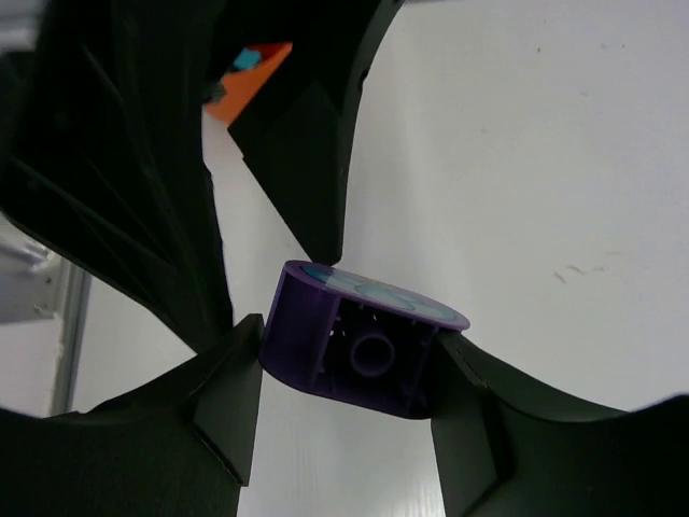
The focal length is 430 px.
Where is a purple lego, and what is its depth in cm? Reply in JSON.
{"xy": [348, 338], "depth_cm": 12.4}
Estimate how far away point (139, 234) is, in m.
0.12
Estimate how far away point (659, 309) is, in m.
0.37
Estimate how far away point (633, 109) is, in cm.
43.7
